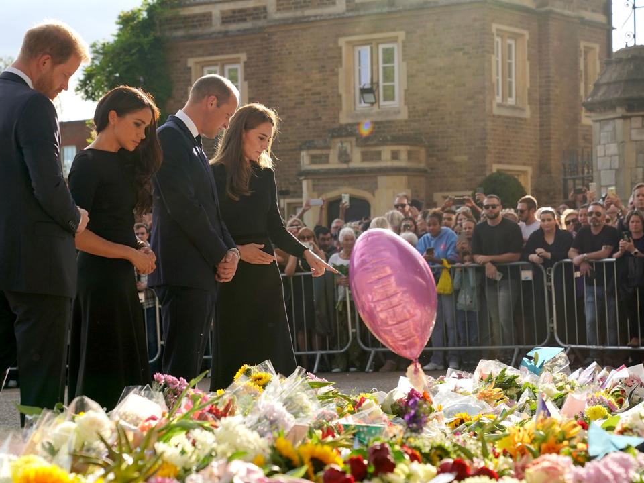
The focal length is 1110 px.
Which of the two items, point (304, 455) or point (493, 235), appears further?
point (493, 235)

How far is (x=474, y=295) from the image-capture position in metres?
12.3

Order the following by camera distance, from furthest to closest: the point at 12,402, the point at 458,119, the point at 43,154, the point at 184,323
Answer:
the point at 458,119, the point at 12,402, the point at 184,323, the point at 43,154

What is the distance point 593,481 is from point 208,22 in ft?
104

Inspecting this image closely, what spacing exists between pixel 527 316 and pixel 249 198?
6.31 meters

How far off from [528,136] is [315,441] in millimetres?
28707

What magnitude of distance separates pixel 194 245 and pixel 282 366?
91 centimetres

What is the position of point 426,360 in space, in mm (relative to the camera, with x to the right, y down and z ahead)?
(1195, 1364, 12799)

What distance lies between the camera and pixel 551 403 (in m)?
4.03

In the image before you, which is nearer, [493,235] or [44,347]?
[44,347]

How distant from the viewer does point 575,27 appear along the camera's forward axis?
32.3 meters

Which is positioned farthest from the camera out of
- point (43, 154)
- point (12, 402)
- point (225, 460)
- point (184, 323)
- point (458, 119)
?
point (458, 119)

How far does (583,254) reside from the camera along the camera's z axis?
11531mm

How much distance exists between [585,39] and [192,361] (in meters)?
29.0

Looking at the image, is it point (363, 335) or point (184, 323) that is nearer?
point (184, 323)

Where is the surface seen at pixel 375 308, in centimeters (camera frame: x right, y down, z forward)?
(24, 31, 510)

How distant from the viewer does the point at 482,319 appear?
483 inches

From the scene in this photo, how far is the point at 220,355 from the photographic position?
20.4 feet

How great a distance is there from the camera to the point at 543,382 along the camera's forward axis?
531 centimetres

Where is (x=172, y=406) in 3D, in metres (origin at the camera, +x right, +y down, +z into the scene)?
(-0.47, 0.52, 3.48)

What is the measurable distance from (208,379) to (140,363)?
5.71 m

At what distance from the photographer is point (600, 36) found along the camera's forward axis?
109 feet

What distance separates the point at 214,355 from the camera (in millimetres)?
6298
